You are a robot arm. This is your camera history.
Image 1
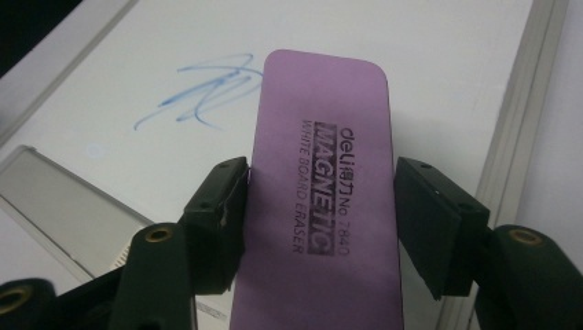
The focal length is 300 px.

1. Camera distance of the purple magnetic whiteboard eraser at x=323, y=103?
10 cm
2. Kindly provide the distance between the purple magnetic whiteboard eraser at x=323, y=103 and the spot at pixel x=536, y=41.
16 cm
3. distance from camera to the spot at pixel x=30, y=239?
23 cm
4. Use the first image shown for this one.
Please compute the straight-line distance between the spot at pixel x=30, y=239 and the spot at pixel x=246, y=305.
25 cm
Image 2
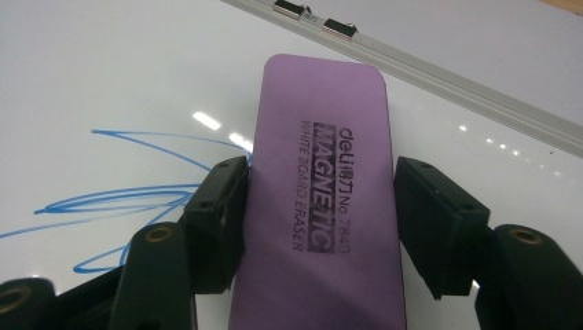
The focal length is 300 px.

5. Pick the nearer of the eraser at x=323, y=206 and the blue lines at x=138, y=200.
the eraser
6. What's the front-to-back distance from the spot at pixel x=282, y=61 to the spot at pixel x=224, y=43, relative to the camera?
5 cm
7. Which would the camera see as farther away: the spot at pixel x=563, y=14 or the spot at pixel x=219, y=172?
the spot at pixel x=563, y=14
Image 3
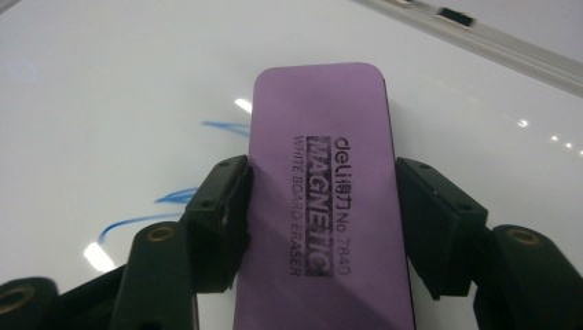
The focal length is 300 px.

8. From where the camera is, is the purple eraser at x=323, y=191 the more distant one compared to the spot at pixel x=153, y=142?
no
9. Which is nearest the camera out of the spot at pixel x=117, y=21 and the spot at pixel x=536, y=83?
the spot at pixel x=536, y=83
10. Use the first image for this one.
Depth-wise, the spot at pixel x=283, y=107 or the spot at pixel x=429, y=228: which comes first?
the spot at pixel x=429, y=228
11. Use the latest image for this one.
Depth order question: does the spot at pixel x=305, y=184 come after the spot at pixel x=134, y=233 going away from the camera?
no
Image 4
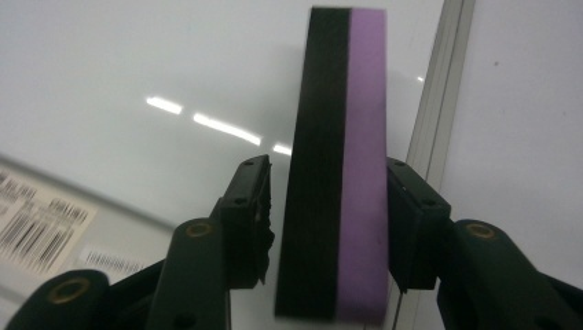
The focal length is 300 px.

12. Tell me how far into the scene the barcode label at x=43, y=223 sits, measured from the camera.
12 cm
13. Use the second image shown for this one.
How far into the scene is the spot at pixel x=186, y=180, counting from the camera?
13 cm
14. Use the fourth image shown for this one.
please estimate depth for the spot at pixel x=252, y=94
16 cm
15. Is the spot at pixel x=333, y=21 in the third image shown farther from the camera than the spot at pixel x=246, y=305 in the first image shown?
yes
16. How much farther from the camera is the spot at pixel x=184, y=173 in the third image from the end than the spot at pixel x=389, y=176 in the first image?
4 cm
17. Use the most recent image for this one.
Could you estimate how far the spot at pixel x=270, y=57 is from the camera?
17 cm
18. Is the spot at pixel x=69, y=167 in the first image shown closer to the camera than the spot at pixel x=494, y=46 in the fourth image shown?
no
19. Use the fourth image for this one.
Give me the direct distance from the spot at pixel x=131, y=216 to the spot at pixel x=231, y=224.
8 cm
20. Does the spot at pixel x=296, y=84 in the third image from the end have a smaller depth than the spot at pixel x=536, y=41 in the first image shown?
yes
